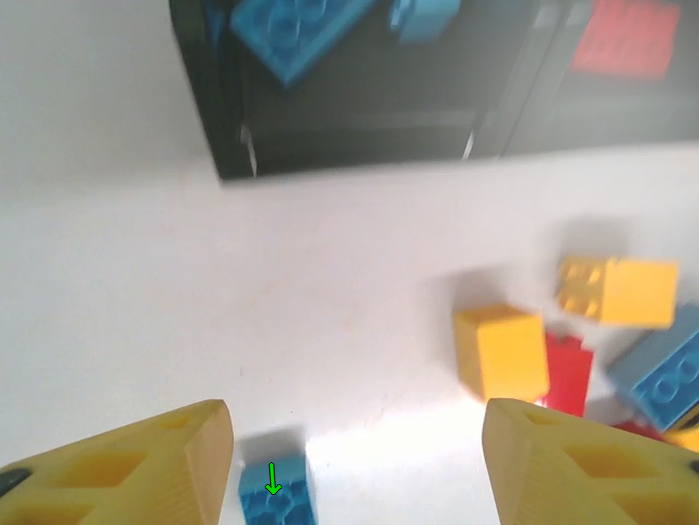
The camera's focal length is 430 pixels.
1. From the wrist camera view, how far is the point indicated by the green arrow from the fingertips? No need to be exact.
0.13 m
